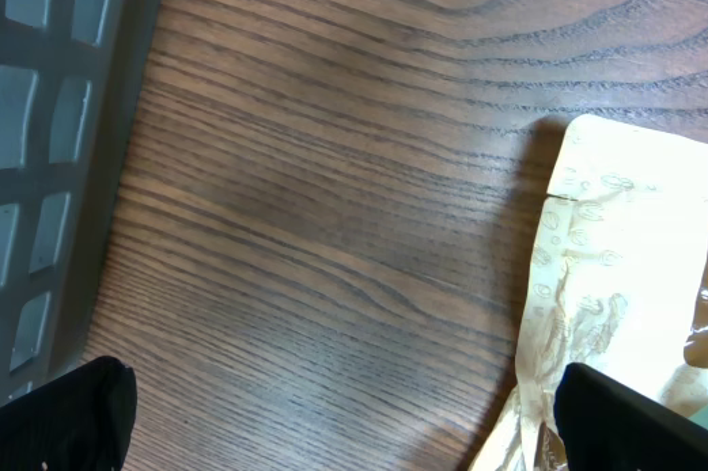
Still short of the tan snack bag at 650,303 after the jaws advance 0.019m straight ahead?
yes
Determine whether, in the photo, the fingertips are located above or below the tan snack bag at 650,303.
below
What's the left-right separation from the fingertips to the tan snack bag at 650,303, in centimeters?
right by 8.8
